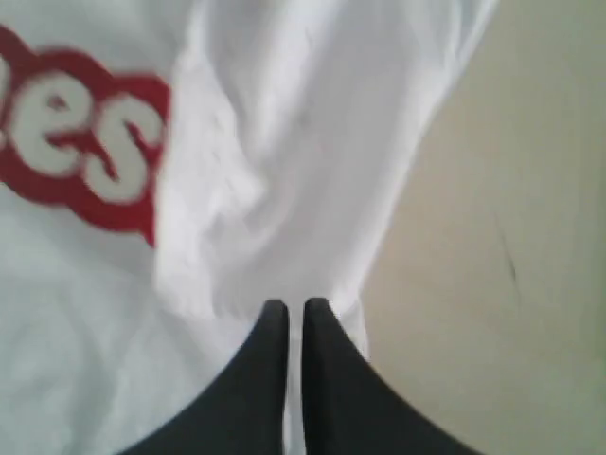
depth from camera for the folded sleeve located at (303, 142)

8.7in, roughly.

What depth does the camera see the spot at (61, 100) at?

I'd estimate 8.4in.

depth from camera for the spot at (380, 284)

Maybe 8.8in.

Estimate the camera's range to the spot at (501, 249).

Its depth is about 9.1in.

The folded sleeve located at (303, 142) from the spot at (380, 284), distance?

Somewhere around 3.0in.

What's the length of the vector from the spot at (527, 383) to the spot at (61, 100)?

My estimate is 10.1in.

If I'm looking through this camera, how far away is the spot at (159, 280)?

About 8.2in.

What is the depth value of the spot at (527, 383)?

Estimated at 8.9in.

